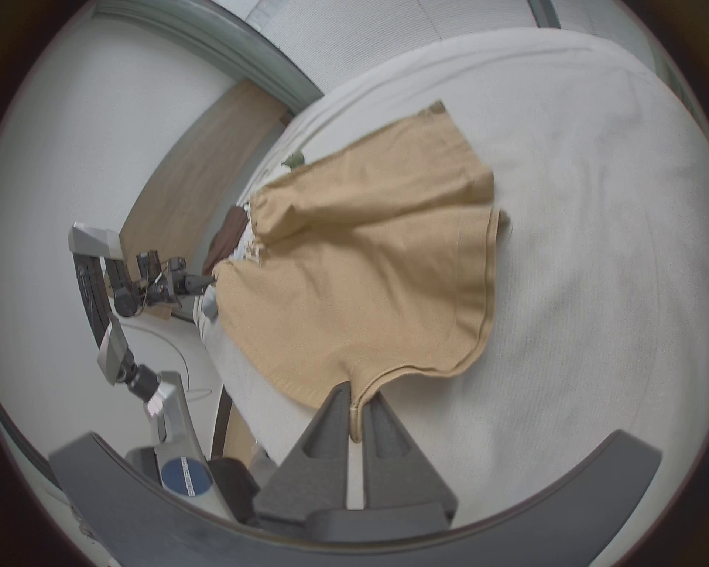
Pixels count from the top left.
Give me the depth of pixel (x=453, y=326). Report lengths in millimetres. 127
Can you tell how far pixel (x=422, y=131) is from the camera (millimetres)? 228
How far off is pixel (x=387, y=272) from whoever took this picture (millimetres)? 171
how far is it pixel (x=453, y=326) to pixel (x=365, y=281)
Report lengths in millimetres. 94
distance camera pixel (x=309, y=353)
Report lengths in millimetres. 195
